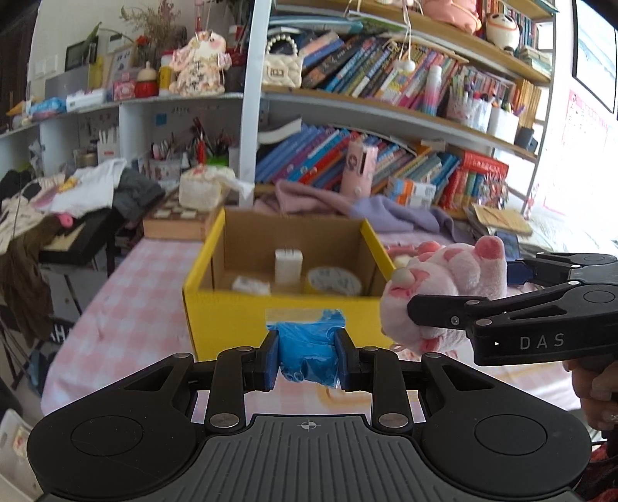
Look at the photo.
3D dist the crumpled blue plastic bag at column 309, row 347 to the yellow-rimmed cardboard box at column 216, row 309	17.8 centimetres
farther of the spot at column 291, row 268 and the yellow-rimmed cardboard box at column 216, row 309	The spot at column 291, row 268
the crumpled blue plastic bag at column 309, row 347 distance from lens	12.1 centimetres
camera range to the spot at column 465, row 441	4.8 centimetres
distance from camera to the spot at column 363, row 80	67.0 centimetres
the spot at column 263, row 214/the spot at column 330, row 174 closer to camera	The spot at column 263, row 214
the spot at column 363, row 80 distance from the spot at column 465, row 441	84.0 centimetres
depth of the spot at column 348, row 171	74.1 centimetres
